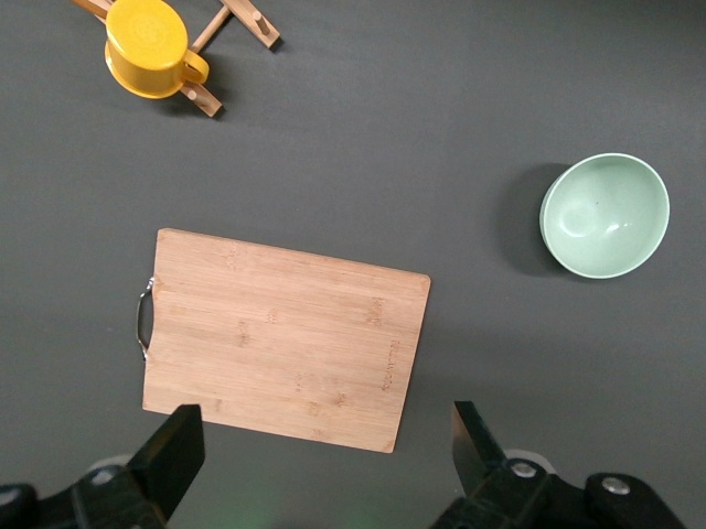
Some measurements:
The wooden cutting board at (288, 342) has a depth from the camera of 52.9 cm.
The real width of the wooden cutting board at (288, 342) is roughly 32.4 cm.
